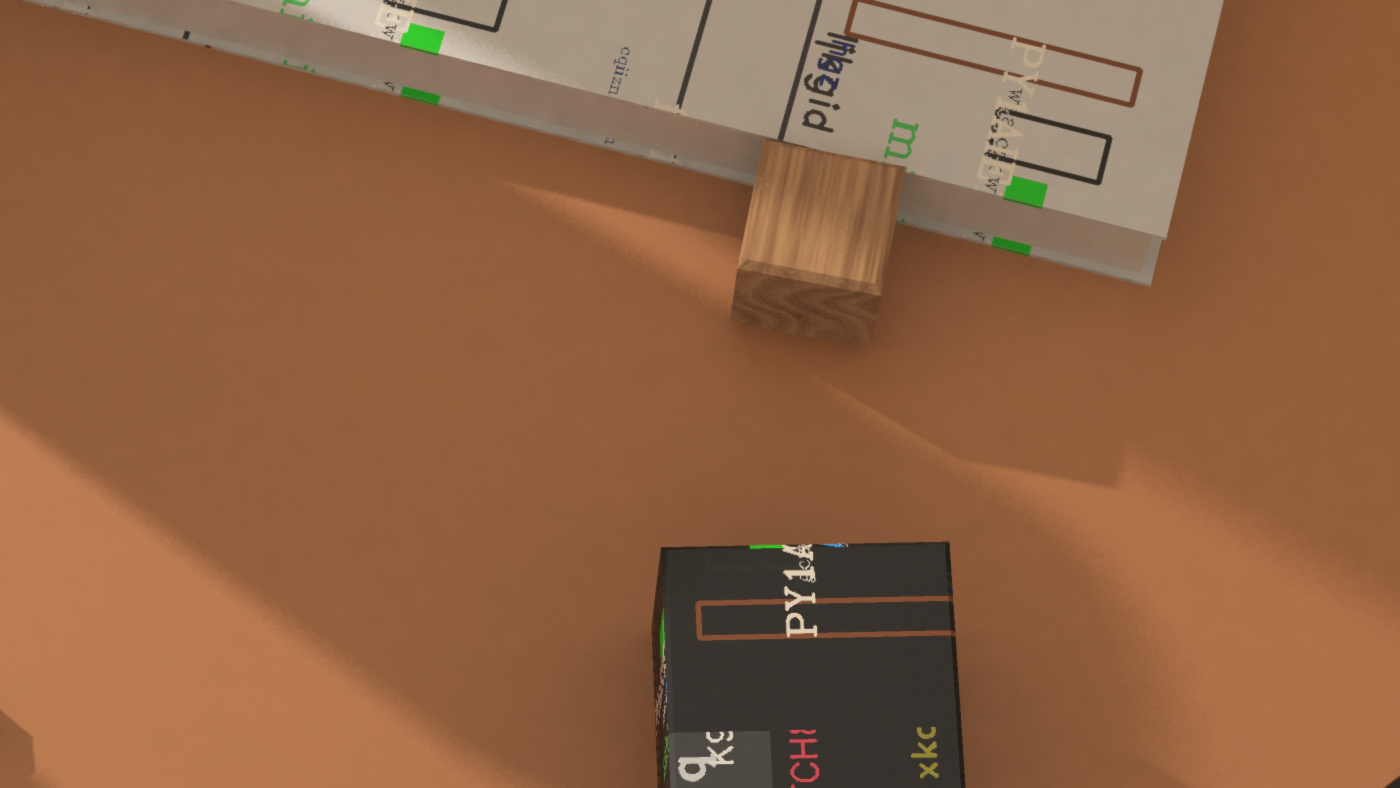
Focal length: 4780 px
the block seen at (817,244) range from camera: 74.2 centimeters
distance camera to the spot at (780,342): 76.0 centimeters
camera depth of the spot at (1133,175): 75.4 centimeters
